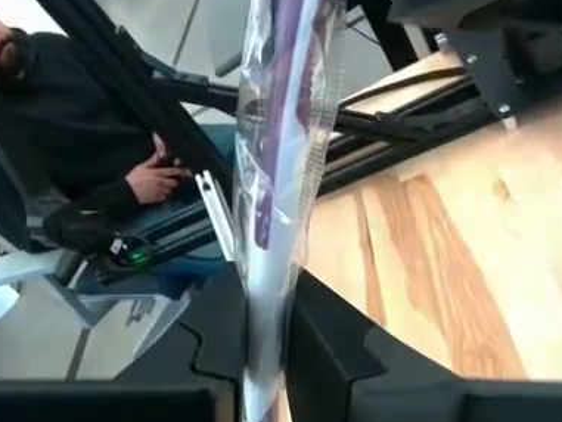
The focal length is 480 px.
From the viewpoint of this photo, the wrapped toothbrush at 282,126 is 8.0 cm away.
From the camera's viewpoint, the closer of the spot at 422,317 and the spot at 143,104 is the spot at 422,317.
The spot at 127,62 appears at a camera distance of 46.6 cm.
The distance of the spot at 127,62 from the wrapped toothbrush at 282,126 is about 43.8 cm.
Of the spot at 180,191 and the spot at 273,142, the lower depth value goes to the spot at 273,142.
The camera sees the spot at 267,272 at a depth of 8.7 cm.
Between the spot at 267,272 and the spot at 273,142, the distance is 2.3 cm.
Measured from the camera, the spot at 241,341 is 7.0 cm away.
